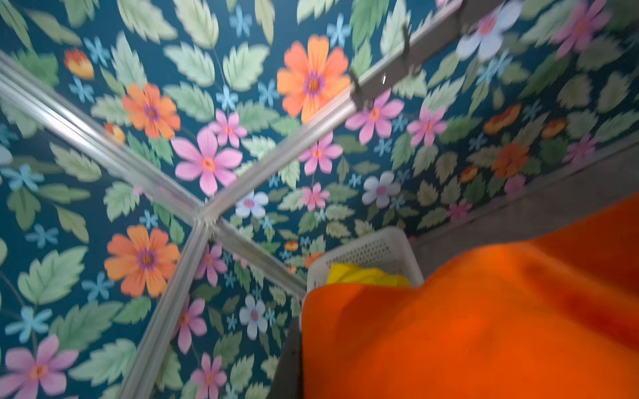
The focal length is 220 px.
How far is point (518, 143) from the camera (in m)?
0.451
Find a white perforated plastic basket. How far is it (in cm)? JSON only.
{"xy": [382, 250], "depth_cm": 54.7}
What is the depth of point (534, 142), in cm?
45.1
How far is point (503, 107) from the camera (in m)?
0.410
